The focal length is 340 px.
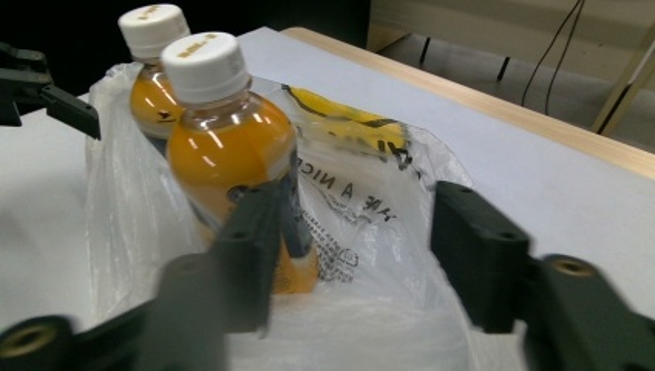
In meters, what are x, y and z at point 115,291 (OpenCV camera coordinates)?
(-0.158, 0.079, 0.248)

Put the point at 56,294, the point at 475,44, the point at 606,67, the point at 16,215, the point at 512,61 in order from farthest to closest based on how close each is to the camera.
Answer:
1. the point at 512,61
2. the point at 475,44
3. the point at 606,67
4. the point at 16,215
5. the point at 56,294

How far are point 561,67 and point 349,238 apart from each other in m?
1.370

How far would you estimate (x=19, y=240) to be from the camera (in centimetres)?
29.4

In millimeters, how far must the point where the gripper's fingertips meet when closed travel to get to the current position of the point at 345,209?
166

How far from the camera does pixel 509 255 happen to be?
0.228 ft

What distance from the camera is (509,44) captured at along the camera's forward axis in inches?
50.88

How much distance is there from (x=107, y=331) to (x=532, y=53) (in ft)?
5.045

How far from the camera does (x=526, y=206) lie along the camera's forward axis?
269 mm

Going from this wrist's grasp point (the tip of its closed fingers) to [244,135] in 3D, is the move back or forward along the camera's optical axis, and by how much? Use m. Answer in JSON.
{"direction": "forward", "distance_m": 0.025}

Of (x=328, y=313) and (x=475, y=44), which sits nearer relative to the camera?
(x=328, y=313)

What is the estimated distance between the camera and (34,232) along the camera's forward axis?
0.981 ft

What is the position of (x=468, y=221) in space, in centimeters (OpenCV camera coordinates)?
(3.3, 0.9, 7.9)

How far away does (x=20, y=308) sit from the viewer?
9.73 inches

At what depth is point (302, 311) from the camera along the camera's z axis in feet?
0.717

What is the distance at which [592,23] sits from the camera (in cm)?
109.5

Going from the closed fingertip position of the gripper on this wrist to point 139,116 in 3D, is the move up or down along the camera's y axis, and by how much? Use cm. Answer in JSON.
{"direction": "up", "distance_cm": 4.3}

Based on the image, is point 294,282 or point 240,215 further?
point 294,282

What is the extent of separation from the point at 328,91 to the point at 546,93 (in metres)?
1.593

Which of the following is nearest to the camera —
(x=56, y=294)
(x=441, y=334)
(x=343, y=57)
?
(x=441, y=334)

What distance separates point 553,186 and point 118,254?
36.5 centimetres

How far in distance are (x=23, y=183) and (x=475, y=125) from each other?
18.67 inches

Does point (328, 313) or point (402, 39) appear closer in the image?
point (328, 313)

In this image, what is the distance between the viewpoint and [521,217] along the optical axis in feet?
0.862

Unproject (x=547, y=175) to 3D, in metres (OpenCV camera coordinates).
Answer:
(0.192, -0.008, 0.290)

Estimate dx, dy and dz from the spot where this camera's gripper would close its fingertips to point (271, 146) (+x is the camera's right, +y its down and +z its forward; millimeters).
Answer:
(-33, -23, 31)

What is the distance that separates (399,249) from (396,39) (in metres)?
2.172
